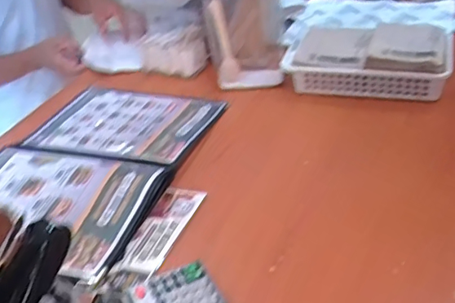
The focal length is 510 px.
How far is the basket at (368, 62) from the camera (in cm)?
97.8
